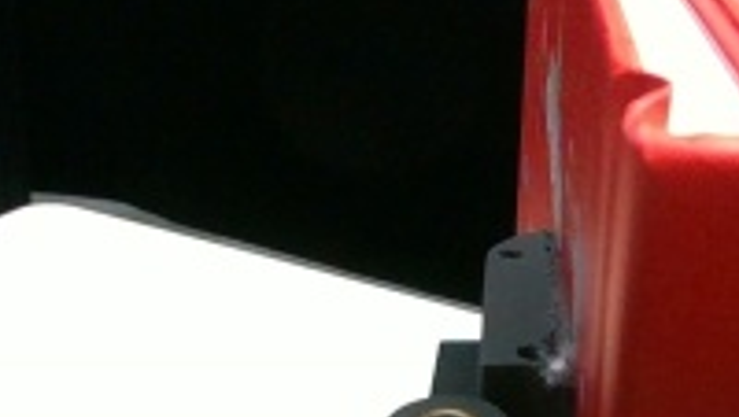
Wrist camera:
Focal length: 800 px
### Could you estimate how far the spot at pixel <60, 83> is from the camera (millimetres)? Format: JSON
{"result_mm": 1688}

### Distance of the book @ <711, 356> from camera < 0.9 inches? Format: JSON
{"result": false}

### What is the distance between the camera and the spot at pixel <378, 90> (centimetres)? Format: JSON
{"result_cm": 142.0}

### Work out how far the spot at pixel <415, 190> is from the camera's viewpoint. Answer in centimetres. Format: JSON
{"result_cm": 144.7}

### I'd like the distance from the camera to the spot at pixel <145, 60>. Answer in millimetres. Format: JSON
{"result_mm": 1599}

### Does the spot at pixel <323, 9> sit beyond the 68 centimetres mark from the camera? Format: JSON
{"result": true}

